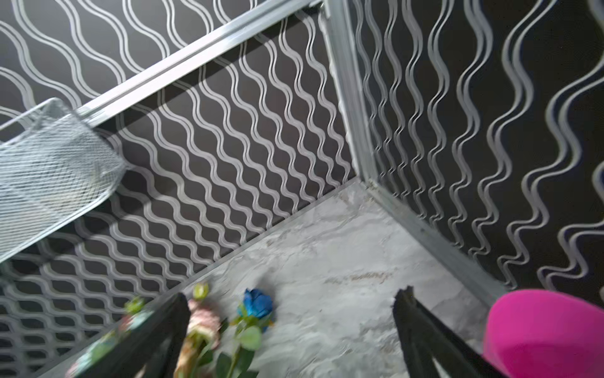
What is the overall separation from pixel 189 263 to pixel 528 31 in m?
0.681

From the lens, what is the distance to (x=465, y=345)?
63mm

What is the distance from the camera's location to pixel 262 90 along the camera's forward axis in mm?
421

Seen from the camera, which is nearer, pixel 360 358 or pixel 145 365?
pixel 145 365

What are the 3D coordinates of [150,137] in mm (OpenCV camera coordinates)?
(-267, -82, 402)

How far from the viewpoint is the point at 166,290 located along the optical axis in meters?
0.579

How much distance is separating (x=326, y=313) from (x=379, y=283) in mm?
106

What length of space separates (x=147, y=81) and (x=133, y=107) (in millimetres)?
70

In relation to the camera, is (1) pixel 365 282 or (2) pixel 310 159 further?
(2) pixel 310 159

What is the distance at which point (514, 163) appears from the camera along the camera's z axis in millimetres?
218

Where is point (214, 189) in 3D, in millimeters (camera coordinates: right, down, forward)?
(-178, 12, 490)

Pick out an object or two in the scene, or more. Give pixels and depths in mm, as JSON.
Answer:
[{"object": "blue bloom", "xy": [258, 304], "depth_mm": 377}]

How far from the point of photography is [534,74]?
0.172 metres

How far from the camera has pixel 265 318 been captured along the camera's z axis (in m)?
0.376

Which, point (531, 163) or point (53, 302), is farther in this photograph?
point (53, 302)

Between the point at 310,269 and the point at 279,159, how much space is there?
0.240 meters

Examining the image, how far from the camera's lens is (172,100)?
1.262ft

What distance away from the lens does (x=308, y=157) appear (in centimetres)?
52.4
